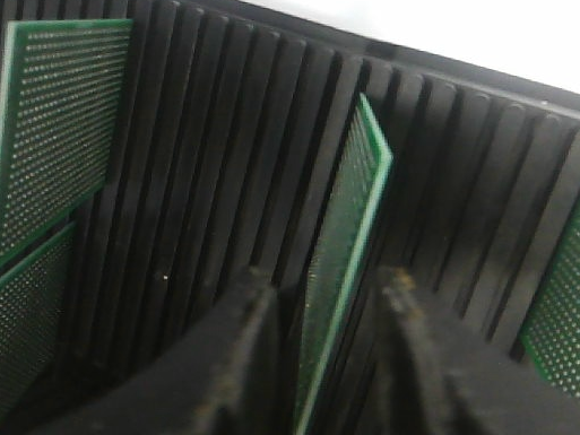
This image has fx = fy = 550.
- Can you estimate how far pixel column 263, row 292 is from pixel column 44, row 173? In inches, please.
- 3.1 in
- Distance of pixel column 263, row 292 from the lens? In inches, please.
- 4.3 in
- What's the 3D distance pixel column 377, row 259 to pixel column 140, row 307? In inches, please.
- 3.6 in
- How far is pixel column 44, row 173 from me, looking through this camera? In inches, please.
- 6.0 in
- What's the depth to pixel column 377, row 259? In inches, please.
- 6.7 in
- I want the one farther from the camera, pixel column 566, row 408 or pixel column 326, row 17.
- pixel column 326, row 17
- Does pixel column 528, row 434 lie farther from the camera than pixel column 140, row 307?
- no
